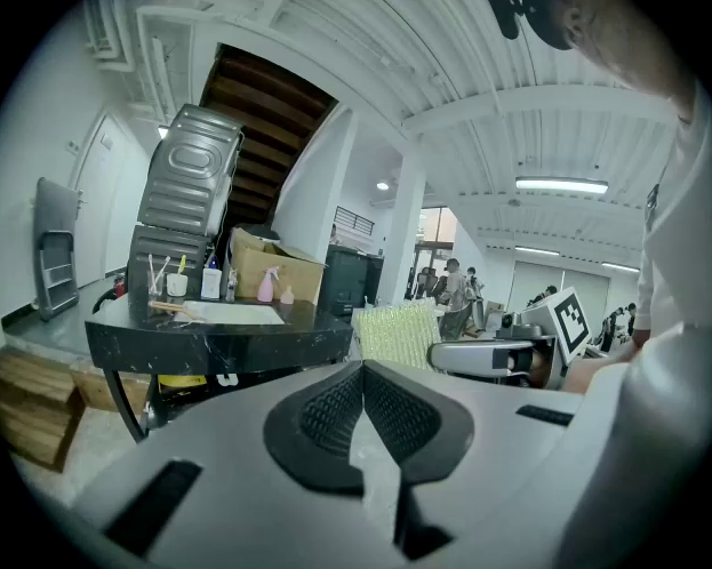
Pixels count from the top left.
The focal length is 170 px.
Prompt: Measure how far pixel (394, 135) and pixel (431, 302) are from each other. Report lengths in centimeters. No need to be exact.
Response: 214 centimeters

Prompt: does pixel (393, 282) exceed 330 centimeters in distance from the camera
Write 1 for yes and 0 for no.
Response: 0

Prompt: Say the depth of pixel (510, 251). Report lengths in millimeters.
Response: 4821 millimeters

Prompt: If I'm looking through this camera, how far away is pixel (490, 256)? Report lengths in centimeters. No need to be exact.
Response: 536 centimeters

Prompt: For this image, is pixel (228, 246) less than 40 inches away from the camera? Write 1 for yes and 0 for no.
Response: 0

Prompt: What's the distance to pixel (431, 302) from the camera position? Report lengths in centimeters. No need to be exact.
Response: 19 centimeters

